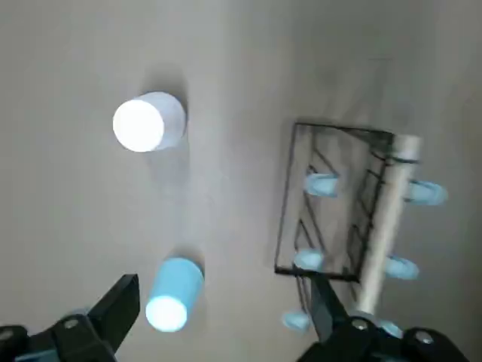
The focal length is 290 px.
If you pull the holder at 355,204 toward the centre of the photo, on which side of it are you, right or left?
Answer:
Left.
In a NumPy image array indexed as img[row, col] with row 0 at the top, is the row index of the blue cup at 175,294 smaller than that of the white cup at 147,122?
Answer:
No.
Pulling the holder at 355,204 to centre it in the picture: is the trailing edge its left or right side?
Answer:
Right.
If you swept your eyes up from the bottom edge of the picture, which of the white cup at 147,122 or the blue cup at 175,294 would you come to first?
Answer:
The blue cup.
